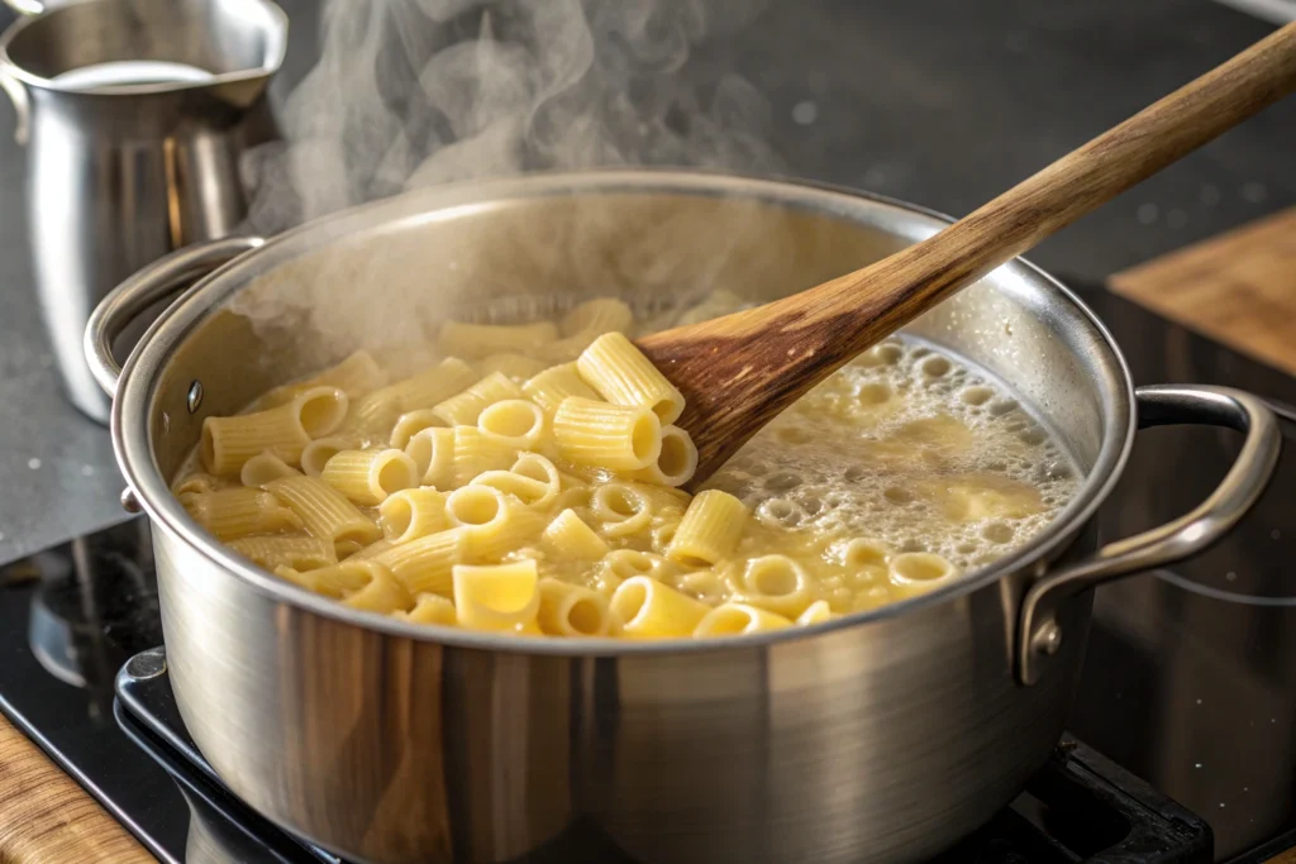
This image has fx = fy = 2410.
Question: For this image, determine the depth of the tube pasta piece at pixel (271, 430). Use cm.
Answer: Around 73.0 centimetres.

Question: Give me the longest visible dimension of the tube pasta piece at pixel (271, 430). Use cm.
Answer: Somewhere around 4.7 centimetres.

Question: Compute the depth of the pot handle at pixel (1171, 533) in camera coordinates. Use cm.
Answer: 59.3 centimetres.

